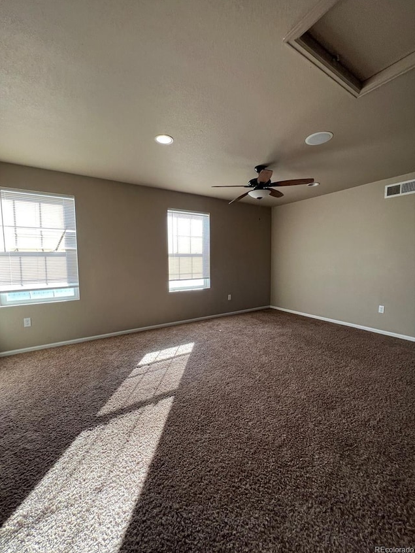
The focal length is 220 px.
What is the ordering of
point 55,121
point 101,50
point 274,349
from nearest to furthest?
point 101,50 → point 55,121 → point 274,349

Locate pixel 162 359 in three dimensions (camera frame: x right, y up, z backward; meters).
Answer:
(-0.59, -1.08, -2.86)

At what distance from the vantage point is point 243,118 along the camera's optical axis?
2017 mm

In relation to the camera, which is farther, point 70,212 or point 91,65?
point 70,212

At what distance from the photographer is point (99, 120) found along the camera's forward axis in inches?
79.9

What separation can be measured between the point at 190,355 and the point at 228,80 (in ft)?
9.43

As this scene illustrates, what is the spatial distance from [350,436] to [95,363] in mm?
2734

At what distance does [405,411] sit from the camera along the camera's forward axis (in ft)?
6.14

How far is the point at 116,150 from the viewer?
2595 mm

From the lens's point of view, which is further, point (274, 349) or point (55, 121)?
point (274, 349)

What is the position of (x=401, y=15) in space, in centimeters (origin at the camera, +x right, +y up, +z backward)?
(104, 140, -118)

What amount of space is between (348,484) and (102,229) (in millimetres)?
3911

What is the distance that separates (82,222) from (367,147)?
393 cm

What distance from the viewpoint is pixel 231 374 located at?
8.15 feet

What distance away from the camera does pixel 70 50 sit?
136 cm

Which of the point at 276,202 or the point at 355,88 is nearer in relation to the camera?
the point at 355,88

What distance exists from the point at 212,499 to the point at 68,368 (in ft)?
7.38

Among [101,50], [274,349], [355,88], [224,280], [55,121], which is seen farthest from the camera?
[224,280]

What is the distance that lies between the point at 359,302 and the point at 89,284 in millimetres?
4717

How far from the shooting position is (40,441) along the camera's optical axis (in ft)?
5.25

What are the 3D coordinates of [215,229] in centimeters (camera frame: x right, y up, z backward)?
(17, 100, -472)

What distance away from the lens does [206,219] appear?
4.66 m

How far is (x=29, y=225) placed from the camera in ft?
10.0
